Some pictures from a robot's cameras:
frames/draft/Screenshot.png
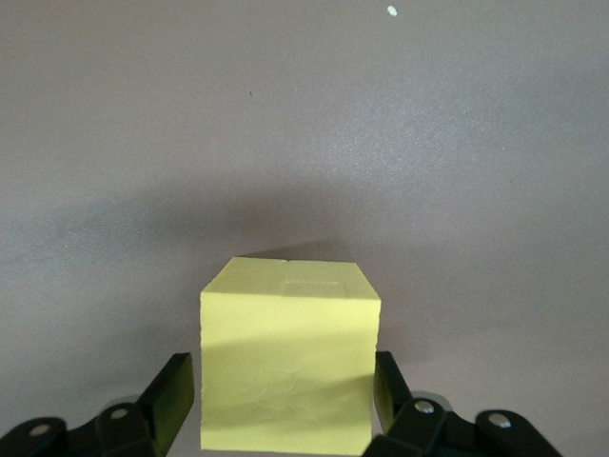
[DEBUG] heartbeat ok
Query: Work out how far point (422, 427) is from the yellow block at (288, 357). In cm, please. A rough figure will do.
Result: Roughly 5 cm
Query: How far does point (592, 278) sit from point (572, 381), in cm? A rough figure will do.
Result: Roughly 6 cm
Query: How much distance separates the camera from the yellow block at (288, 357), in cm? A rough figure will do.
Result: Roughly 13 cm
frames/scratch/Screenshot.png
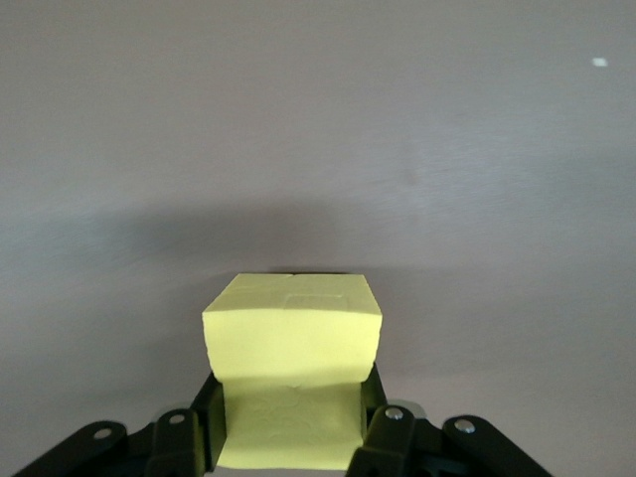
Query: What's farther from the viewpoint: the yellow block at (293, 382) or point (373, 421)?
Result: The yellow block at (293, 382)
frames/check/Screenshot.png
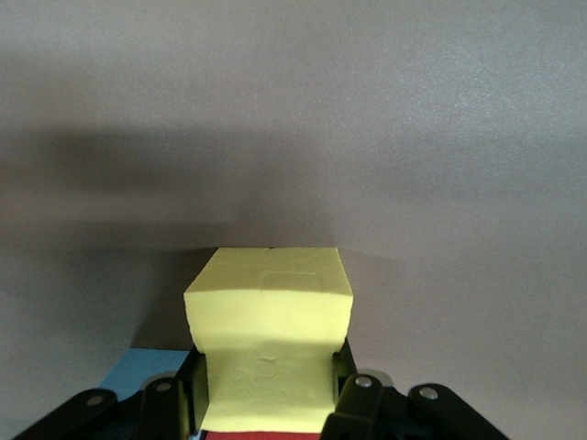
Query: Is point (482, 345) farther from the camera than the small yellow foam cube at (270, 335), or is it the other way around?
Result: Point (482, 345)
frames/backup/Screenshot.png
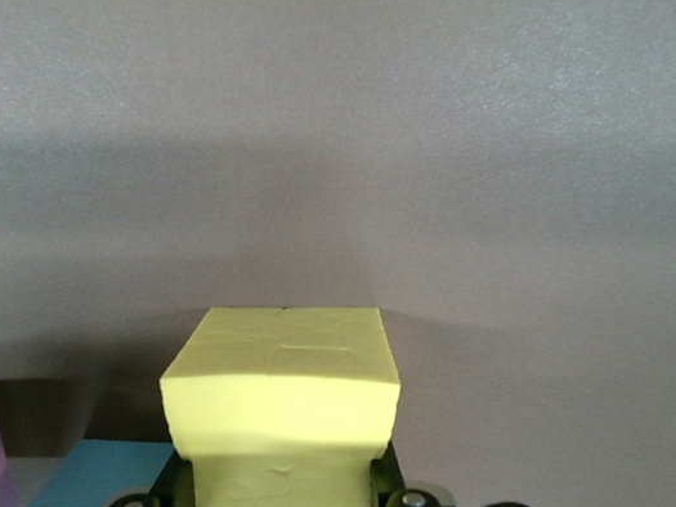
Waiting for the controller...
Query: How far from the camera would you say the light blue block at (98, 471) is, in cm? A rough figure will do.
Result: Roughly 18 cm
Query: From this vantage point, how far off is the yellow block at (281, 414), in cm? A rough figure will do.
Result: Roughly 13 cm
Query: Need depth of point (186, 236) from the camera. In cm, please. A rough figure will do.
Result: Roughly 18 cm
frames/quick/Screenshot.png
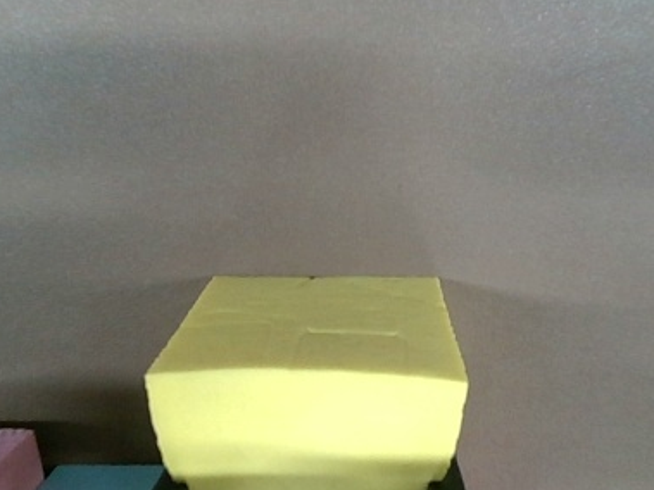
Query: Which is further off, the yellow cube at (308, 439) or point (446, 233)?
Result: Point (446, 233)
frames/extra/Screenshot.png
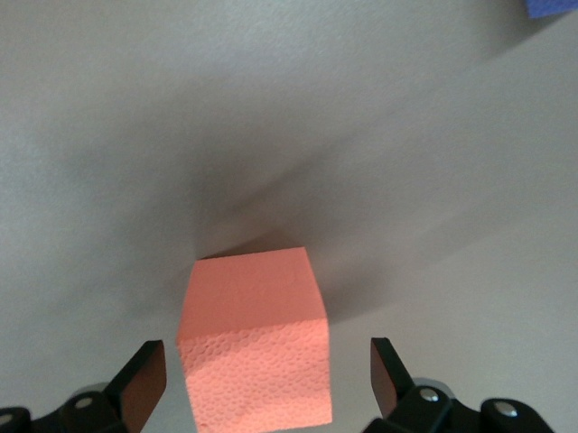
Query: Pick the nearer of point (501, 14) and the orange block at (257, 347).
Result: The orange block at (257, 347)
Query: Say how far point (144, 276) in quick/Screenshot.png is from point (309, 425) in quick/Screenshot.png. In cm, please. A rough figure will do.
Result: Roughly 8 cm
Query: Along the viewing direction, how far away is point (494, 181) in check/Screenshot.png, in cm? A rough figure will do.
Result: Roughly 17 cm
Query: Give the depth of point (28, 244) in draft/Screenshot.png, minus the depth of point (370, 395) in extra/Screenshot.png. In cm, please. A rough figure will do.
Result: -5 cm
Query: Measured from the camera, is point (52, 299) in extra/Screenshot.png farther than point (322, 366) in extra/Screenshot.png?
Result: Yes
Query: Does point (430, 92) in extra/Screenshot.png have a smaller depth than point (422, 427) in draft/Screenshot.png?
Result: No
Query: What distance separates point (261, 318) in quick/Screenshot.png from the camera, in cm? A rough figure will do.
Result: Roughly 15 cm
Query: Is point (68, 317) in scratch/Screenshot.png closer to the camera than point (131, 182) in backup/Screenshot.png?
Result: No
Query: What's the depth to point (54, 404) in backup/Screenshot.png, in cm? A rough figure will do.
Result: Roughly 19 cm
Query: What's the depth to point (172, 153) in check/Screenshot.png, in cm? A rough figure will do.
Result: Roughly 18 cm
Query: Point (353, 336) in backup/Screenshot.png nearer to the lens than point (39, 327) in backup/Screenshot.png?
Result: Yes
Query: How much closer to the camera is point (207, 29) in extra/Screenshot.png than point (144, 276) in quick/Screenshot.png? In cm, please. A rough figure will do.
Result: 4 cm
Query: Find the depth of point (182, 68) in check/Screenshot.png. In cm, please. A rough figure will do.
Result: Roughly 17 cm
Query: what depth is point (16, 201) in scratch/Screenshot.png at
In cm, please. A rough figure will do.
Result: Roughly 21 cm
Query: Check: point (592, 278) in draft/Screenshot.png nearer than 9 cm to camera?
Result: No
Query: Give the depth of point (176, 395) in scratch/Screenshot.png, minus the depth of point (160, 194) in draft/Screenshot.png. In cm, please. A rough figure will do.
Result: 3 cm
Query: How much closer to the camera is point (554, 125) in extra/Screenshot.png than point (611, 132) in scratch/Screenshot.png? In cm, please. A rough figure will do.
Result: 3 cm
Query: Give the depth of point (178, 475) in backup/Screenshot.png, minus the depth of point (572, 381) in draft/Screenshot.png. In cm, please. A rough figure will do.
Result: -7 cm
